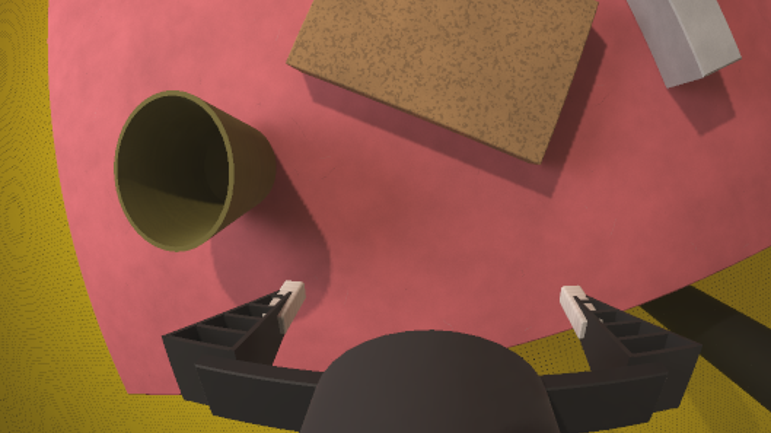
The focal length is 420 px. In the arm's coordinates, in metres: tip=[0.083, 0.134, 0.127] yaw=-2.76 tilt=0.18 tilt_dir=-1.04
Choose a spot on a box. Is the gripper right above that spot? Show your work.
Box: at (446, 35)
Spot straight below the gripper: (438, 231)
Gap right in the image ≈ 0.003 m
Gap up in the image ≈ 0.127 m
Image right, in the arm's axes = (cos(yaw), sin(yaw)) = (cos(-2.76), sin(-2.76)) = (-0.928, -0.372)
Image up, in the arm's axes = (-sin(yaw), cos(yaw)) = (0.372, -0.928)
Move = gap right × image right + gap up × image up = 0.003 × (-0.928, -0.372) + 0.127 × (0.372, -0.928) = (0.044, -0.119) m
New position = tip + move = (0.083, 0.134) + (0.044, -0.119) = (0.127, 0.015) m
Distance to move = √(0.044² + (-0.119)²) = 0.127 m
Lined up (within 0.02 m)? 0.127 ≥ 0.02, so no
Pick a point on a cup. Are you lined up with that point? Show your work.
Cup: at (188, 169)
Spot straight below the gripper: (438, 231)
Gap right in the image ≈ -0.183 m
Gap up in the image ≈ 0.039 m
Image right, in the arm's axes = (cos(yaw), sin(yaw)) = (cos(-2.76), sin(-2.76)) = (-0.928, -0.372)
Image up, in the arm's axes = (-sin(yaw), cos(yaw)) = (0.372, -0.928)
Move = gap right × image right + gap up × image up = -0.183 × (-0.928, -0.372) + 0.039 × (0.372, -0.928) = (0.184, 0.032) m
New position = tip + move = (0.083, 0.134) + (0.184, 0.032) = (0.267, 0.166) m
Distance to move = √(0.184² + 0.032²) = 0.187 m
Lined up (within 0.02 m)? 0.187 ≥ 0.02, so no
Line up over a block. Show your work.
Block: at (674, 8)
Spot straight below the gripper: (438, 231)
Gap right in the image ≈ 0.150 m
Gap up in the image ≈ 0.152 m
Image right, in the arm's axes = (cos(yaw), sin(yaw)) = (cos(-2.76), sin(-2.76)) = (-0.928, -0.372)
Image up, in the arm's axes = (-sin(yaw), cos(yaw)) = (0.372, -0.928)
Move = gap right × image right + gap up × image up = 0.150 × (-0.928, -0.372) + 0.152 × (0.372, -0.928) = (-0.083, -0.197) m
New position = tip + move = (0.083, 0.134) + (-0.083, -0.197) = (0.000, -0.063) m
Distance to move = √((-0.083)² + (-0.197)²) = 0.214 m
Lined up before moving (within 0.02 m)? 0.214 ≥ 0.02, so no
